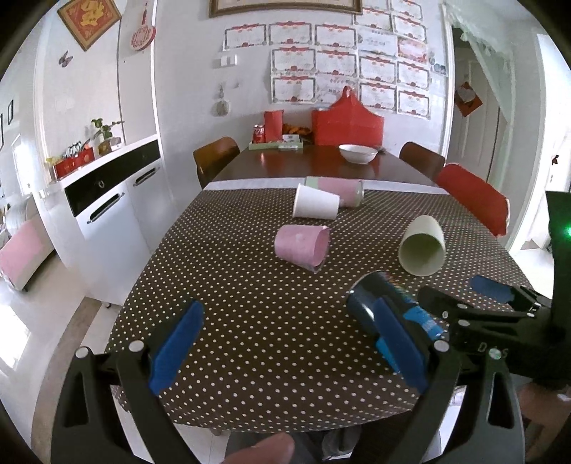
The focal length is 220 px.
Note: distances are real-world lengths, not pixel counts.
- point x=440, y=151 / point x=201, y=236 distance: 68.8 inches
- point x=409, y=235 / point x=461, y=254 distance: 7.4 inches
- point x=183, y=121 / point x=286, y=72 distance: 30.0 inches
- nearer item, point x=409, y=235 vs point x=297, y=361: point x=297, y=361
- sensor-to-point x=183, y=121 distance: 48.8 inches
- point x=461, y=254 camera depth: 13.7 inches
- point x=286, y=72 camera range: 42.3 inches
